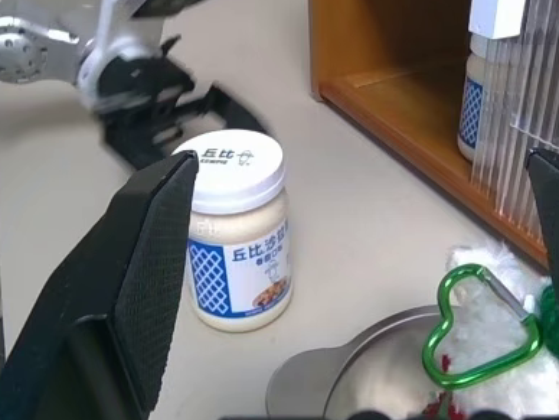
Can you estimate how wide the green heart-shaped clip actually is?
about 41 mm
